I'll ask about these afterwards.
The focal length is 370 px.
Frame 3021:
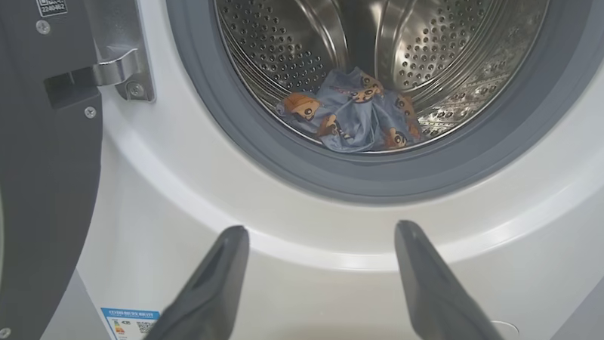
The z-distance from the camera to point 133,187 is 32.1 cm.
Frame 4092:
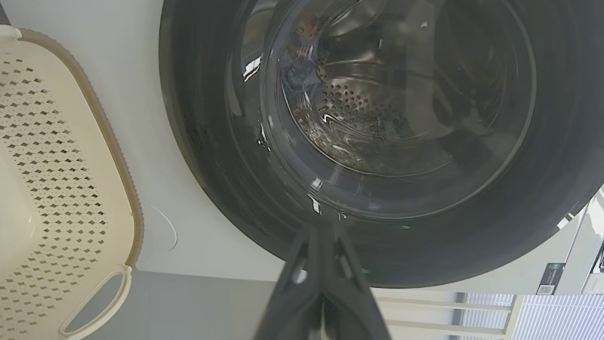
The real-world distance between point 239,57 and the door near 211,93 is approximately 4.7 cm.
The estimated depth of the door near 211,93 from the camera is 38.9 cm.
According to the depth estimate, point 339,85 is 41.8 cm from the camera.
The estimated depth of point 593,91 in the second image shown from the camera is 29.6 cm.
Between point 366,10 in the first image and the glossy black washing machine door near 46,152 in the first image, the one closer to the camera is the glossy black washing machine door near 46,152 in the first image.
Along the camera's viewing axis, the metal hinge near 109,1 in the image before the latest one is 23.4 cm out.
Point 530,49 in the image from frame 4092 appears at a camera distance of 32.3 cm.
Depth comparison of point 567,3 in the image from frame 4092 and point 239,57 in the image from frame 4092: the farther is point 239,57 in the image from frame 4092.
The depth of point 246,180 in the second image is 43.7 cm.
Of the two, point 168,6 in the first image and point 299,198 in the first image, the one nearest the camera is point 168,6 in the first image.
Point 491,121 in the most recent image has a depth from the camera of 37.8 cm.
